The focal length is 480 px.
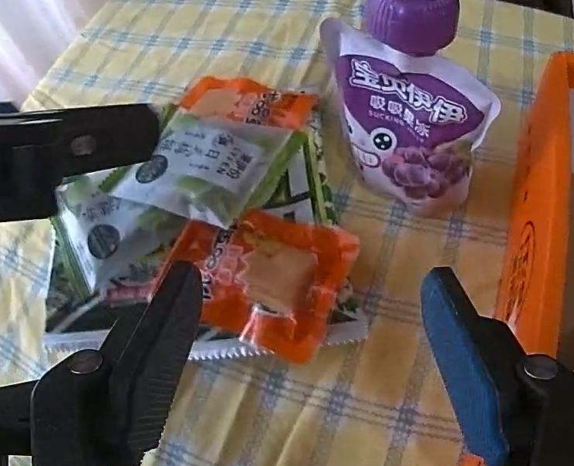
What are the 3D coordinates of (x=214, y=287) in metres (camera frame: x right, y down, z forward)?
(-0.031, 0.024, 0.202)

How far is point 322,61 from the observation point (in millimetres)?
277

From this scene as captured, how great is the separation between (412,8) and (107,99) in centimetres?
23.2

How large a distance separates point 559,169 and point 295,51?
19.3 centimetres

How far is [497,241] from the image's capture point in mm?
212

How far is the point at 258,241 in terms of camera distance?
207 millimetres

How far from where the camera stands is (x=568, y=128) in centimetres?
14.7

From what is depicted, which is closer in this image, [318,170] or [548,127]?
[548,127]

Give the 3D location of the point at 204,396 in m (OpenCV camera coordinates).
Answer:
(-0.036, 0.073, 0.199)

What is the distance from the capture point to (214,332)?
20.0cm

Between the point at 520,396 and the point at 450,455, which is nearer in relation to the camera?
the point at 520,396

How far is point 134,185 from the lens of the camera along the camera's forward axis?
0.21 m

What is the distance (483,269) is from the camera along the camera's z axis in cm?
20.7

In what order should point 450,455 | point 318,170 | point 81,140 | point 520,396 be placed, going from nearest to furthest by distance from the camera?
point 520,396
point 81,140
point 450,455
point 318,170

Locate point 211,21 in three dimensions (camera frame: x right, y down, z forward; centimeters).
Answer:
(-5.6, -15.1, 31.5)

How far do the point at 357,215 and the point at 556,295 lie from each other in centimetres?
11.9

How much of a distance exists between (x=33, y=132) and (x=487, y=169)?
213 mm

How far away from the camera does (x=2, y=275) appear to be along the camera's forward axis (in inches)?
9.69

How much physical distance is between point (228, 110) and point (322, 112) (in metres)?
0.05

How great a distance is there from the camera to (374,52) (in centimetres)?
16.5

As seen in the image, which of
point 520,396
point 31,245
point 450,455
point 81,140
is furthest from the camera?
point 31,245

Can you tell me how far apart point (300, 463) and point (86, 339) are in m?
0.11

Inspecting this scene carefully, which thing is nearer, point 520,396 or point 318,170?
point 520,396
